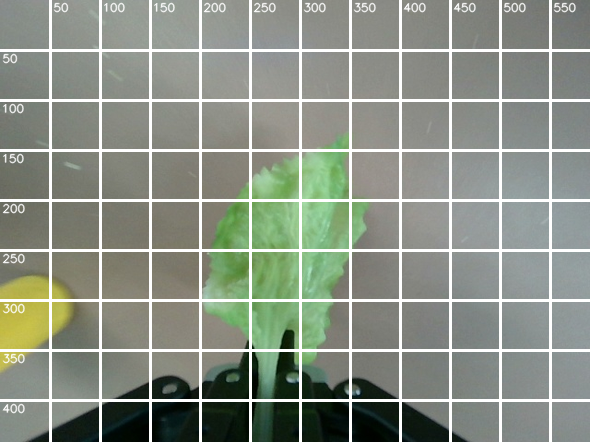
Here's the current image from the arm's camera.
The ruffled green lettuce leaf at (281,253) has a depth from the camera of 16.3 cm.
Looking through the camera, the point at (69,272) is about 25.8 cm away.
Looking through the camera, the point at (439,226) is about 24.3 cm away.
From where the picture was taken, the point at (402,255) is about 24.8 cm away.
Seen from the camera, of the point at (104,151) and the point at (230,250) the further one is the point at (104,151).
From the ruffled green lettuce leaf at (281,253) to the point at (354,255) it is 9.8 cm.
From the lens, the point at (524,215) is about 23.9 cm away.
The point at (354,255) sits 24.8 cm from the camera.
